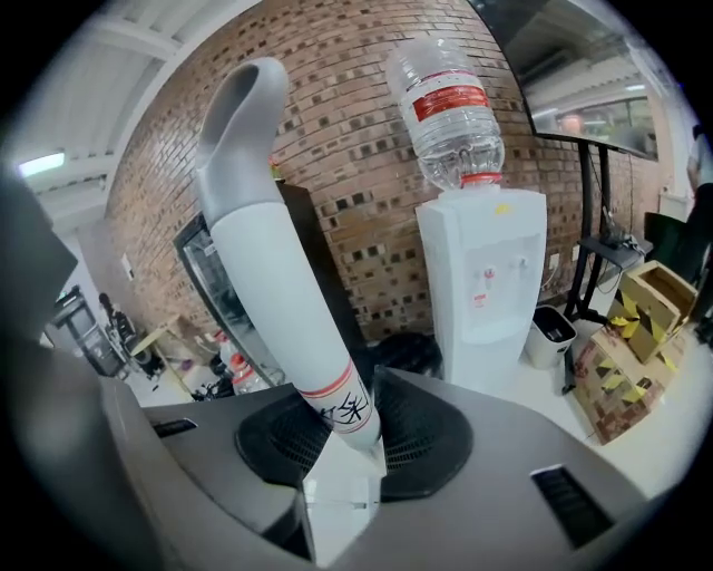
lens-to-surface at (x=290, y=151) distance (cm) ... 61.3
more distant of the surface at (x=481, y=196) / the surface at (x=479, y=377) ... surface at (x=479, y=377)
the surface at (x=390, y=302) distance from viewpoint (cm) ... 93.3
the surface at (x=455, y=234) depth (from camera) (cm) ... 34.5
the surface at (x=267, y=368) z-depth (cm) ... 61.7
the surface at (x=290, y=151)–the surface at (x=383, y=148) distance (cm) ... 41.6
